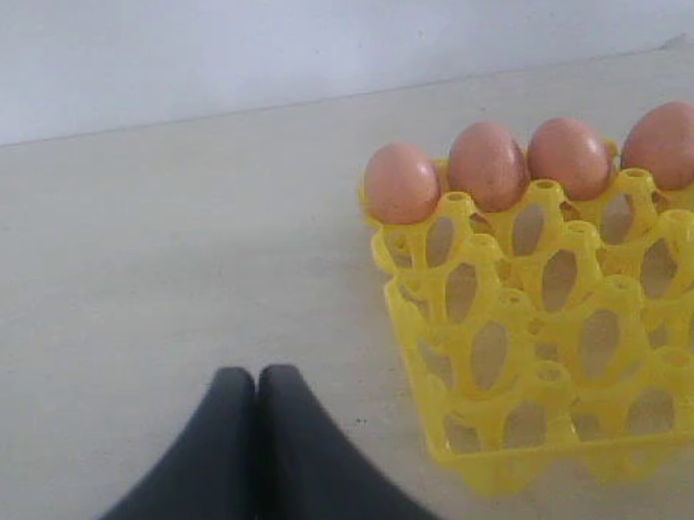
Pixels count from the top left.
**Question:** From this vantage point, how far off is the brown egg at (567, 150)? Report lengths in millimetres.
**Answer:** Depth: 315 millimetres.

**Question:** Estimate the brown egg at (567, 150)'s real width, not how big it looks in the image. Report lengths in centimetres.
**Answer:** roughly 3.6 centimetres

